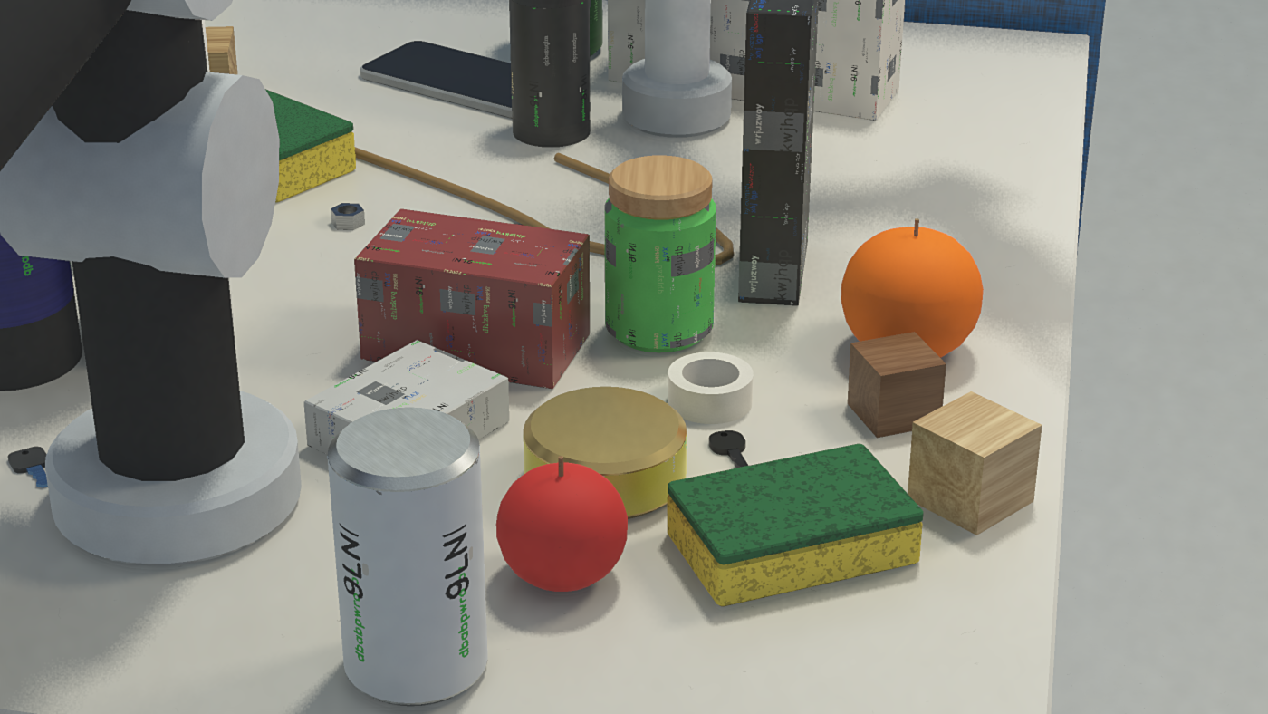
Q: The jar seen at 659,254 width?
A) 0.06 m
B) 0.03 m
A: A) 0.06 m
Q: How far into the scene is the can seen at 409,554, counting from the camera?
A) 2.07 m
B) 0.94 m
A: B) 0.94 m
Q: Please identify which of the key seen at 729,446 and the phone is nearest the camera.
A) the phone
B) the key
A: B) the key
